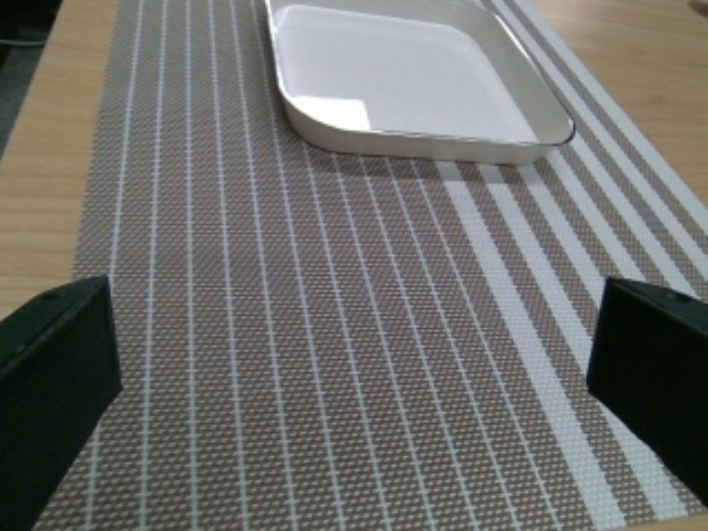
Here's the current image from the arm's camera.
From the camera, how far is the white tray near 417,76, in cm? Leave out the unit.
27.6
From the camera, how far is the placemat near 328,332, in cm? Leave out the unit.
16.3
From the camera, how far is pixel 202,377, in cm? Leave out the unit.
14.2
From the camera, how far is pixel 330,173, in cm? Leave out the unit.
21.0
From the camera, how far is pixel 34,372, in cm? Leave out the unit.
6.0
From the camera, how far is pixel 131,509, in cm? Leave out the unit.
11.6
